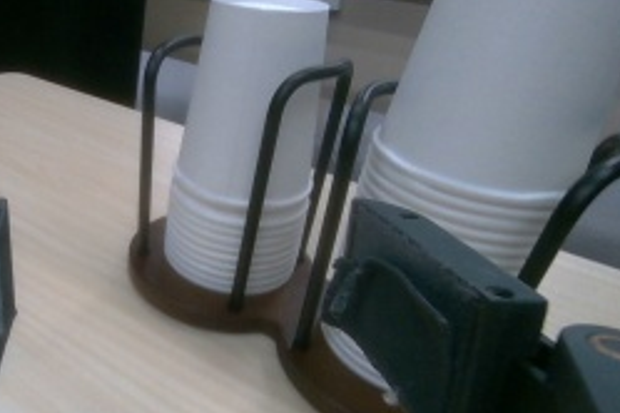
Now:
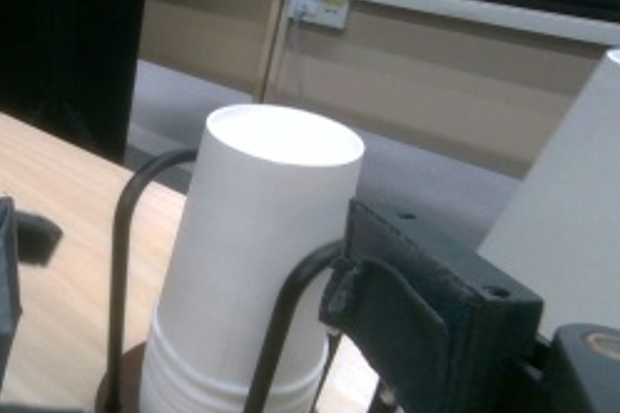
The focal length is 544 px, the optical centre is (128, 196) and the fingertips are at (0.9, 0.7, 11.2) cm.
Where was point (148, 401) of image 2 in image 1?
[171, 235]
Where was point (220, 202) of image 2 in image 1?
[224, 47]
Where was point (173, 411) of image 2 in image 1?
[189, 234]
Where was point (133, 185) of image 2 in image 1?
[154, 56]
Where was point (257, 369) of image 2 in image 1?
[255, 180]
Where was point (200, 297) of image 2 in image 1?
[210, 130]
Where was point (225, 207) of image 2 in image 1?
[227, 52]
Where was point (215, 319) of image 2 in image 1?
[223, 141]
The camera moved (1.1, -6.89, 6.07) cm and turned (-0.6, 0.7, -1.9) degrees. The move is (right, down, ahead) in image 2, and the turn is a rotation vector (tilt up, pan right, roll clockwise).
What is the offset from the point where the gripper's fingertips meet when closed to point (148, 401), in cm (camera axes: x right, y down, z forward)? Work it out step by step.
Match in image 1: (171, 235)
Lens distortion: small
Without the rotation = (171, 235) rotated by (0.6, -0.7, 1.9) degrees = (163, 231)
Shift in y = 231 - 401 = -170 px
Pixels from centre = 231 - 196 = 35 px
Depth = (focal length · move down - pixels from centre · move ahead) / shift = (544 · (-6.89) - 35 · 6.07) / (-170) = (-3748.16 - 212.45) / (-170) = -3960.61 / (-170) = 23.3 cm
Right of the camera = (x - centre x) · depth / focal length = (148 - 128) · 23.3 / 544 = 0.9 cm
Down from the camera = (y - centre y) · depth / focal length = (401 - 196) · 23.3 / 544 = 8.8 cm
Offset = (right, down, depth) - fingertips = (0.9, 8.8, 23.3) - (0.9, 0.7, 11.2) = (0.0, 8.1, 12.1) cm
Would the fingertips close on that exact spot? no
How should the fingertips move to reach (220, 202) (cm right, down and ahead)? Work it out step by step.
Match in image 1: (224, 47)
Lens distortion: small
Without the rotation = (224, 47) rotated by (0.6, -0.7, 1.9) degrees = (222, 44)
Shift in y = 44 - 202 = -158 px
Pixels from centre = 44 - 196 = -152 px
Depth = (focal length · move down - pixels from centre · move ahead) / shift = (544 · (-6.89) - (-152) · 6.07) / (-158) = (-3748.16 - (-922.64)) / (-158) = -2825.52 / (-158) = 17.9 cm
Right of the camera = (x - centre x) · depth / focal length = (220 - 128) · 17.9 / 544 = 3.0 cm
Down from the camera = (y - centre y) · depth / focal length = (202 - 196) · 17.9 / 544 = 0.2 cm
Offset = (right, down, depth) - fingertips = (3.0, 0.2, 17.9) - (0.9, 0.7, 11.2) = (2.1, -0.5, 6.7) cm
Would the fingertips close on that exact spot? no
